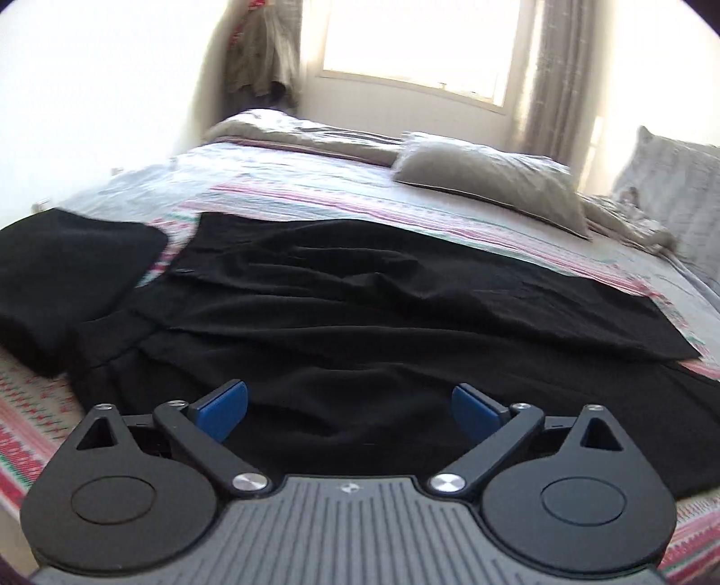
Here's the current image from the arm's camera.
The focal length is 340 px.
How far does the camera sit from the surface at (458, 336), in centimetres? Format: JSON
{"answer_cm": 29.8}
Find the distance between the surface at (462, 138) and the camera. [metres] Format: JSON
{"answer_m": 2.130}
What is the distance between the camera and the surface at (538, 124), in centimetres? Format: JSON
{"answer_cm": 188.4}
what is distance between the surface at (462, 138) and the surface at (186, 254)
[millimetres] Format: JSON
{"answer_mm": 2343}
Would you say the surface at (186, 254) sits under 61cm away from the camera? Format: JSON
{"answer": true}
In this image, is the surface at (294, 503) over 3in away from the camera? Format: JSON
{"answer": false}
